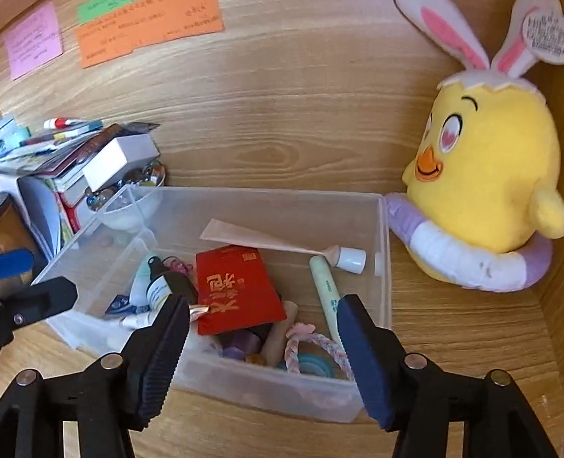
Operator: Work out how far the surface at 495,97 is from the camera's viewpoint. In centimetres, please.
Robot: 16.0
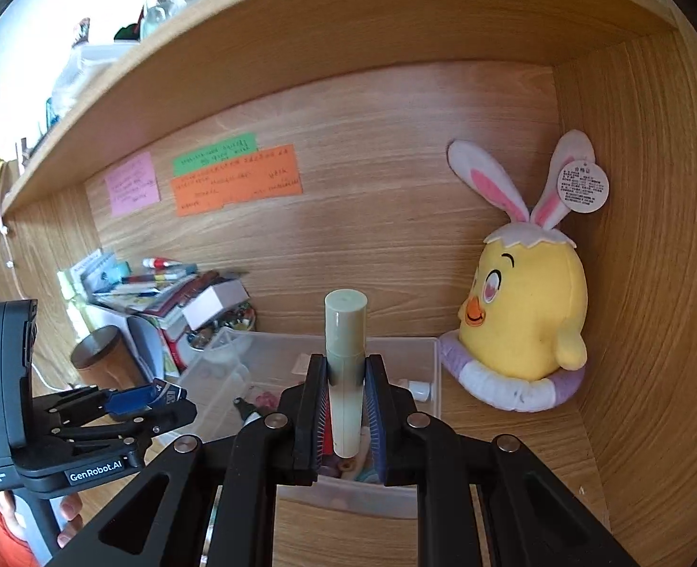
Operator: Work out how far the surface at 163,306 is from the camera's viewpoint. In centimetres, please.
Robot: 34.6
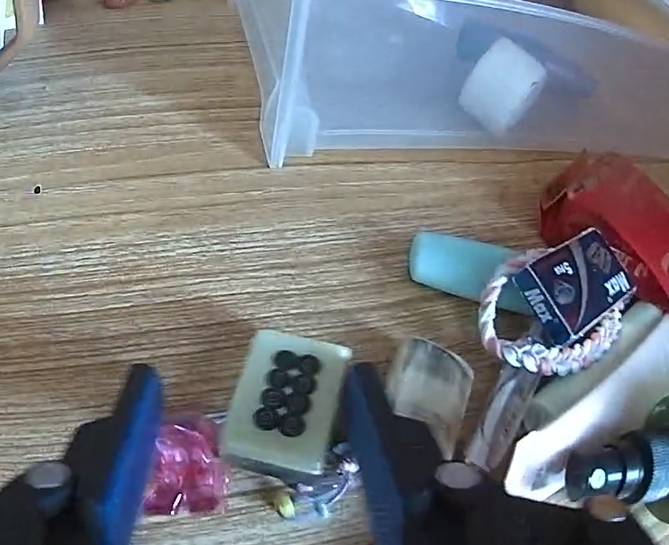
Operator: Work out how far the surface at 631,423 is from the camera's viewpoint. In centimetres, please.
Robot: 13.3
